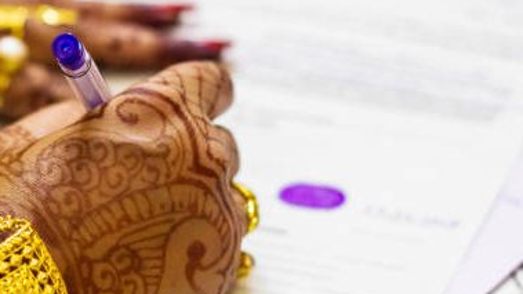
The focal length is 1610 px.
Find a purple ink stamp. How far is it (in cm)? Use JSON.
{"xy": [312, 196], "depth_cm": 54.0}
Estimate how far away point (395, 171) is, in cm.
54.9
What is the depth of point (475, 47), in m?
0.616
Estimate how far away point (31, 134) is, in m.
0.475
